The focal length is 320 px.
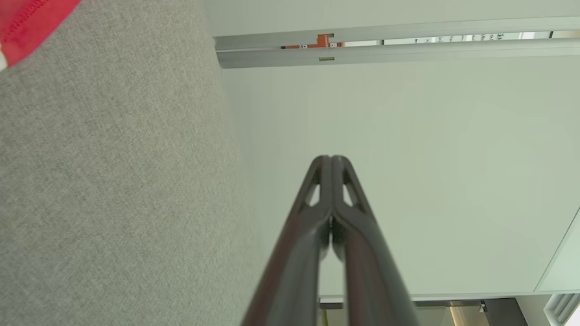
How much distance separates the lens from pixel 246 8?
657 mm

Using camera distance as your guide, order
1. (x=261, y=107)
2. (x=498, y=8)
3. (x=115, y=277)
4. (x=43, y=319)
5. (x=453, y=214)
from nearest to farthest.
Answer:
(x=43, y=319), (x=115, y=277), (x=498, y=8), (x=261, y=107), (x=453, y=214)

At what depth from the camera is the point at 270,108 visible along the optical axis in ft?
2.597

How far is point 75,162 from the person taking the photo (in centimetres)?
18.3

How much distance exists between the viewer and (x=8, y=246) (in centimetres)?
15.0

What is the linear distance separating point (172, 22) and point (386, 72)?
0.534 meters

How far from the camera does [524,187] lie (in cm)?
85.9

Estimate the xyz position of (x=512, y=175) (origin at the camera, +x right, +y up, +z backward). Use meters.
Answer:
(0.634, -0.037, -0.836)

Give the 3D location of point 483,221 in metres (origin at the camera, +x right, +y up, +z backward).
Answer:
(0.613, -0.187, -0.950)

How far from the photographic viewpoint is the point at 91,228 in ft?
0.637

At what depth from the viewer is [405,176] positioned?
34.12 inches

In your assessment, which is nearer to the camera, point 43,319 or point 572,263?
point 43,319

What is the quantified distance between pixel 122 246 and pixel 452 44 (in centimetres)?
69.7

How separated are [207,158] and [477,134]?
0.712 m

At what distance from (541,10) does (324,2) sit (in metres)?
0.443

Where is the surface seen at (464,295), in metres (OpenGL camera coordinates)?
(0.668, -0.507, -1.156)

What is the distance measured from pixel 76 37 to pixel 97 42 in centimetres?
1.5

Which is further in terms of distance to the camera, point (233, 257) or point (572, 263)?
point (572, 263)

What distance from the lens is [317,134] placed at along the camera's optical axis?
0.816 meters

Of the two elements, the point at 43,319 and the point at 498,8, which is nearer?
the point at 43,319

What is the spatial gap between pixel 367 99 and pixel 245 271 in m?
0.487

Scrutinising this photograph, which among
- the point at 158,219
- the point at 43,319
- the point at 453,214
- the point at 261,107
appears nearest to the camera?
the point at 43,319

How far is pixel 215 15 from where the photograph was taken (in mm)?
674
